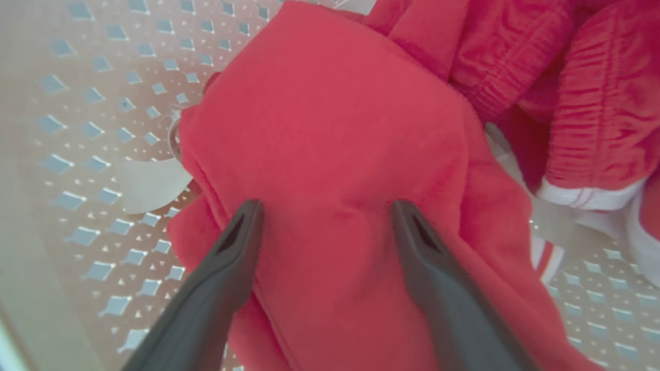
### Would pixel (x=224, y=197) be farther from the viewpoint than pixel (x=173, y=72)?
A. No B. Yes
A

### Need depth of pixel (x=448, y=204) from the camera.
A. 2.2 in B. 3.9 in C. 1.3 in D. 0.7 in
B

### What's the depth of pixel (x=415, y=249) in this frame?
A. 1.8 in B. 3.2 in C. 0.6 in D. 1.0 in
B

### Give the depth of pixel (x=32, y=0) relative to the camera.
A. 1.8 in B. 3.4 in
B

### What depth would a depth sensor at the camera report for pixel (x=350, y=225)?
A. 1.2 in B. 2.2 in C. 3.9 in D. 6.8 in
C

